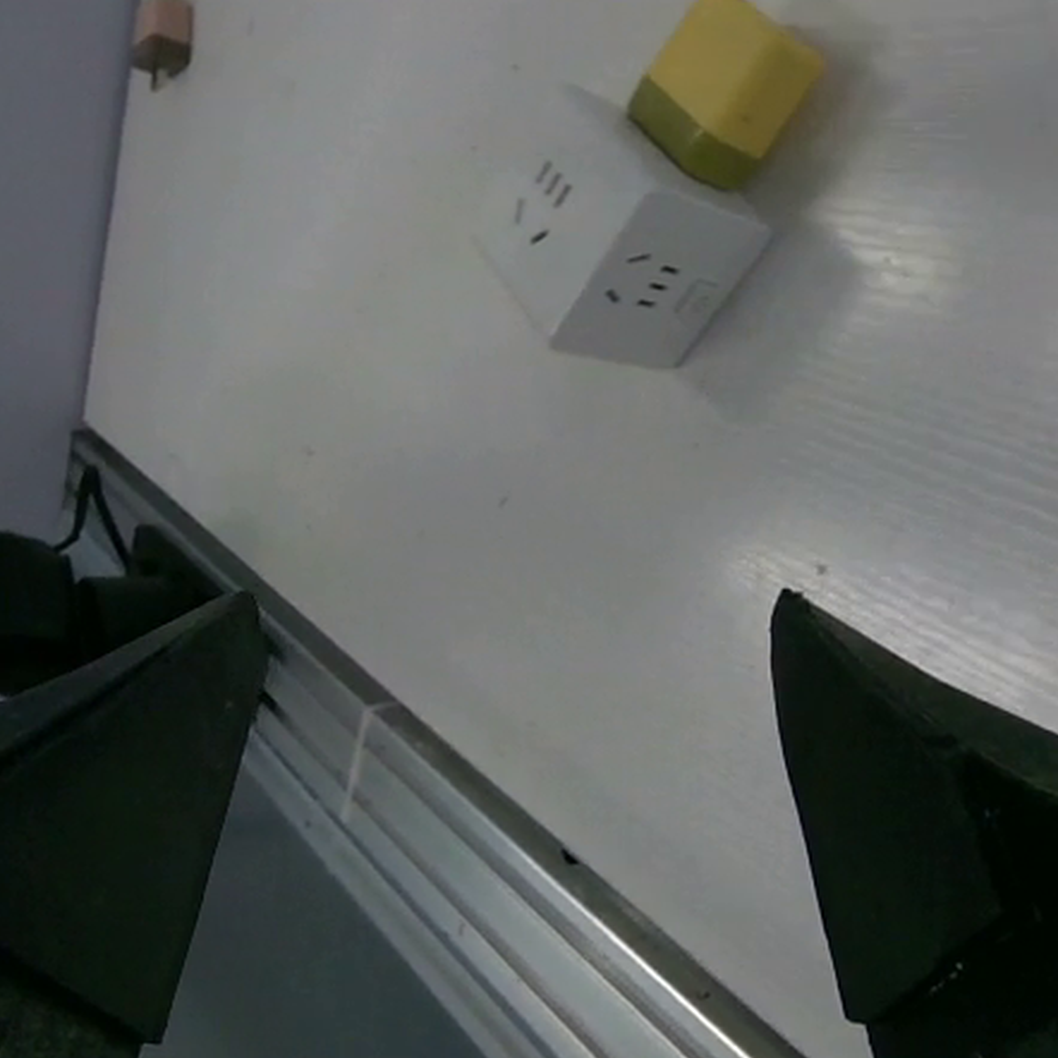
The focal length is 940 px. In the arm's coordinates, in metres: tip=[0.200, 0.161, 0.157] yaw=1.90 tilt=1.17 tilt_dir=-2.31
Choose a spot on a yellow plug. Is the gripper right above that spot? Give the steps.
Yellow plug: pixel (726, 84)
Spot straight below the gripper: (956, 589)
Offset right in the picture ≈ -0.043 m
Offset up in the picture ≈ 0.141 m
Picture right, in the arm's axes = (cos(yaw), sin(yaw)) = (cos(1.90), sin(1.90)) = (-0.323, 0.946)
Picture up, in the arm's axes = (-sin(yaw), cos(yaw)) = (-0.946, -0.323)
Move = offset right × picture right + offset up × picture up = -0.043 × (-0.323, 0.946) + 0.141 × (-0.946, -0.323) = (-0.119, -0.086) m
Goal = tip + move = (0.200, 0.161) + (-0.119, -0.086) = (0.081, 0.075) m
Length of the move = √((-0.119)² + (-0.086)²) = 0.147 m
Lined up (within 0.02 m)? 0.147 ≥ 0.02, so no
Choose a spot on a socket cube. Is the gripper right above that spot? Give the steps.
Socket cube: pixel (625, 262)
Spot straight below the gripper: (956, 589)
Offset right in the picture ≈ -0.069 m
Offset up in the picture ≈ 0.093 m
Picture right, in the arm's axes = (cos(yaw), sin(yaw)) = (cos(1.90), sin(1.90)) = (-0.323, 0.946)
Picture up, in the arm's axes = (-sin(yaw), cos(yaw)) = (-0.946, -0.323)
Move = offset right × picture right + offset up × picture up = -0.069 × (-0.323, 0.946) + 0.093 × (-0.946, -0.323) = (-0.066, -0.095) m
Goal = tip + move = (0.200, 0.161) + (-0.066, -0.095) = (0.134, 0.066) m
Length of the move = √((-0.066)² + (-0.095)²) = 0.116 m
Lined up (within 0.02 m)? 0.116 ≥ 0.02, so no
